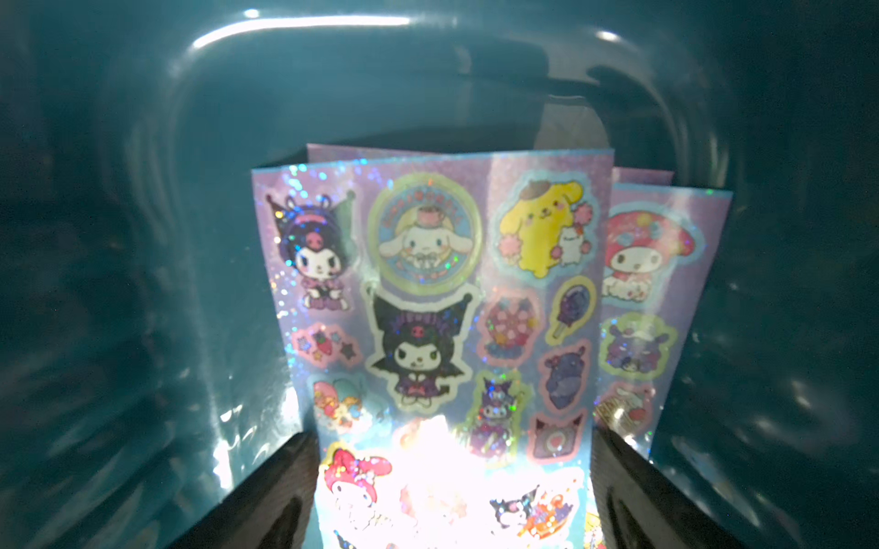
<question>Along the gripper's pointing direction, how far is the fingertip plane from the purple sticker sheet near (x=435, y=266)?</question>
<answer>6 mm.</answer>
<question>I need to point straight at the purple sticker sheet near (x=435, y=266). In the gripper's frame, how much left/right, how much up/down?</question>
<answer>Left by 4 mm, up by 55 mm.</answer>
